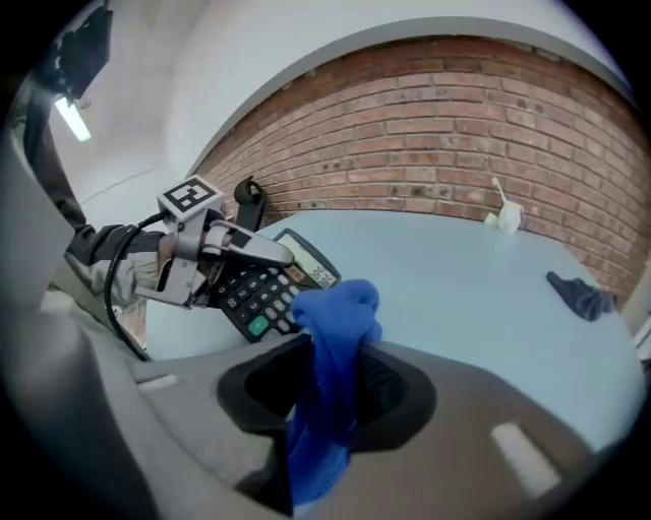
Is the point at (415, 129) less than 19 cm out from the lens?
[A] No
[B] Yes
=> [A] No
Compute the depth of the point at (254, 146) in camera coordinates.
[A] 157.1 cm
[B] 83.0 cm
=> [B] 83.0 cm
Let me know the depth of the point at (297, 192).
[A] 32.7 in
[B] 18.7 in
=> [A] 32.7 in
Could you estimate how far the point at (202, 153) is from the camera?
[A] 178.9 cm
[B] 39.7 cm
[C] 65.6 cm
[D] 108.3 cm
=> [D] 108.3 cm
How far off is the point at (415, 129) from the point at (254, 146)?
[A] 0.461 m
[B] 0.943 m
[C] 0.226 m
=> [B] 0.943 m
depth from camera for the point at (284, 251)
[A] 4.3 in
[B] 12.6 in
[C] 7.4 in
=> [C] 7.4 in
